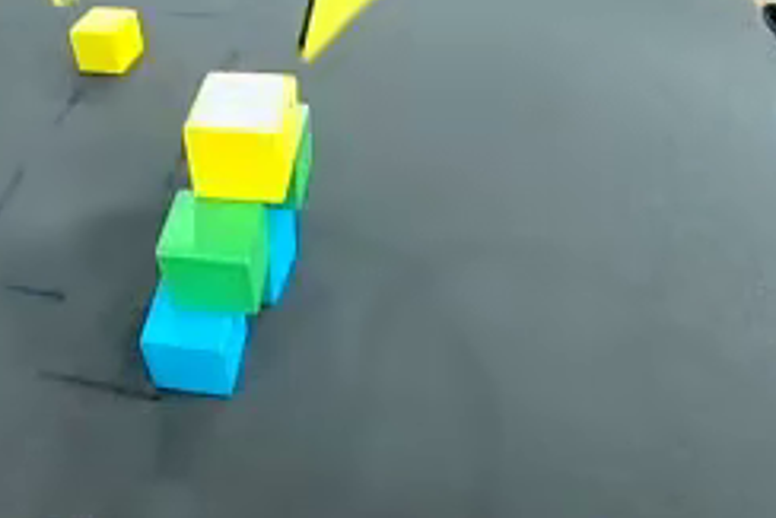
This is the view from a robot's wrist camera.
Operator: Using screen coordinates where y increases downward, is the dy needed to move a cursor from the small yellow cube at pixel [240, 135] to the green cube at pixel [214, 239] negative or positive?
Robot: positive
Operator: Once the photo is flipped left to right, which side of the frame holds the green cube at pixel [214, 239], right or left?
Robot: right
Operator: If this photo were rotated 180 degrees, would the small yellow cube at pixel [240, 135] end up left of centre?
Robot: no
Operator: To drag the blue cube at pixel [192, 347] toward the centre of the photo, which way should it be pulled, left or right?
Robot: right
